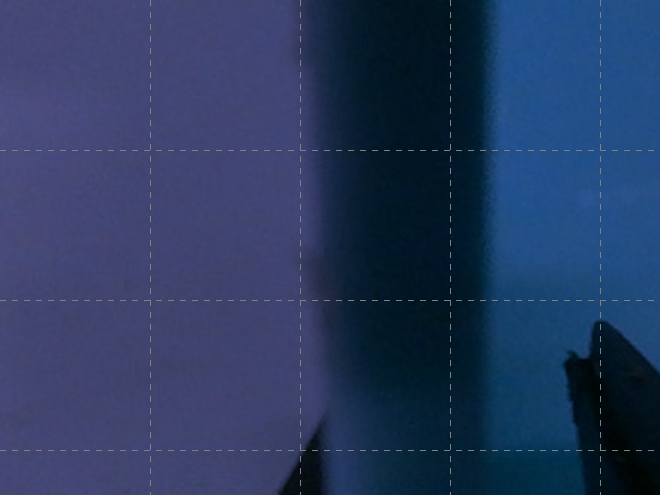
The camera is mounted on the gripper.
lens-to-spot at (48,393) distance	0.149 m
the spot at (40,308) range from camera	0.146 m
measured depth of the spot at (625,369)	0.091 m
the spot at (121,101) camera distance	0.137 m
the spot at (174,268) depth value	0.143 m
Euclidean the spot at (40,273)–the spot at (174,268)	0.020 m
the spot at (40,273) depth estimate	0.144 m
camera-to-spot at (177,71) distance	0.135 m
